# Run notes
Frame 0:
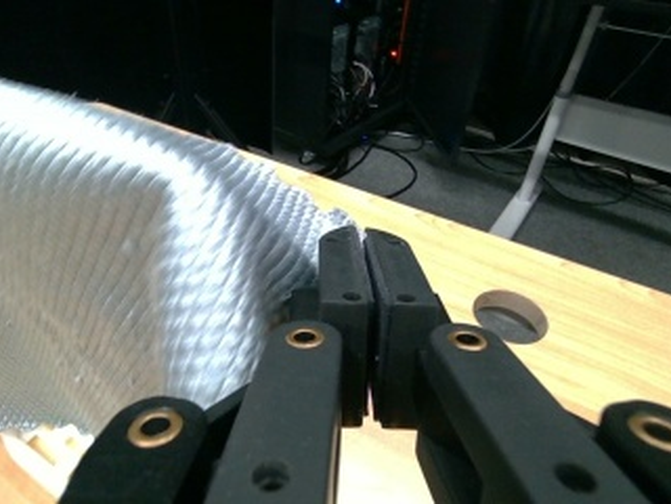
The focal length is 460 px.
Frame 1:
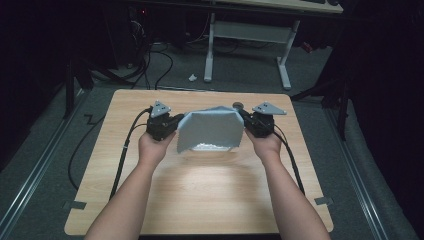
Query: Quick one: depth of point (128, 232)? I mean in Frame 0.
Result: 0.1 meters
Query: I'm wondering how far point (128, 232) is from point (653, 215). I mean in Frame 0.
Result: 1.8 meters
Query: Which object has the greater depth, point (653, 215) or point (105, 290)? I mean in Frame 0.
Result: point (653, 215)
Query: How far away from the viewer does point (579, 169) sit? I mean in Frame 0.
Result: 1.7 meters
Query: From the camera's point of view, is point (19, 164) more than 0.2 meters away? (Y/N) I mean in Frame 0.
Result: N
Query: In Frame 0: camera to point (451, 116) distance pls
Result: 1.5 meters
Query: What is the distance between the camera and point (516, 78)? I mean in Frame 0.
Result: 1.7 meters
